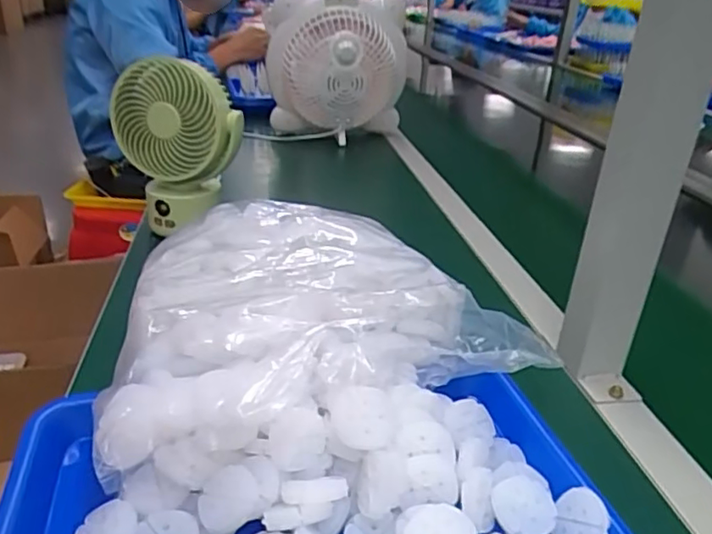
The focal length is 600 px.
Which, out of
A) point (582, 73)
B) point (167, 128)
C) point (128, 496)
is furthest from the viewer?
point (582, 73)

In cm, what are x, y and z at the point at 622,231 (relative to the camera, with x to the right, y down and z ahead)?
(19.6, -2.6, 44.7)

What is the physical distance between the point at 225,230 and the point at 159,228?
6.65 inches

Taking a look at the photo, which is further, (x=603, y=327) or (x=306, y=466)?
(x=603, y=327)

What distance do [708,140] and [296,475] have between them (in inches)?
72.16

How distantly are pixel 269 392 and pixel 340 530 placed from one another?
0.283 feet

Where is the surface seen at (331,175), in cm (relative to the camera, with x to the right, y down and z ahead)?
(-4.3, -16.2, 107.7)

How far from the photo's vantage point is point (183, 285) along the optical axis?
46.0 centimetres

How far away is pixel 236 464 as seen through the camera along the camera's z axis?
344 mm

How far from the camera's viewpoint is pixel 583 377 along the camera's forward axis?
0.500m

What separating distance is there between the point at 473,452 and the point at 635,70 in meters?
0.276

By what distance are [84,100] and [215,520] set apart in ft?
4.525

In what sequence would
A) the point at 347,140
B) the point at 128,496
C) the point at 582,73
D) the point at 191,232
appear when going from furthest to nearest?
the point at 582,73 > the point at 347,140 > the point at 191,232 > the point at 128,496

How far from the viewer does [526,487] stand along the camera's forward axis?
0.355 m

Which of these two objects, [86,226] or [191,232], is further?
[86,226]

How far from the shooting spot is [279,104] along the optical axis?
1157mm

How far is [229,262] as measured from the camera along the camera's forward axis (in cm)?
50.6

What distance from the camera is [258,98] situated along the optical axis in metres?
1.228

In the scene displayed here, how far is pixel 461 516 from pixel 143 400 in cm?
19.5

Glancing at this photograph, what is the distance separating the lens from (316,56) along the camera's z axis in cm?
107.1

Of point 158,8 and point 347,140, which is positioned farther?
point 158,8

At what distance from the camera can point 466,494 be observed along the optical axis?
13.24 inches

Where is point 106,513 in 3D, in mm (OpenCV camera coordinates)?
(-138, 136, 326)
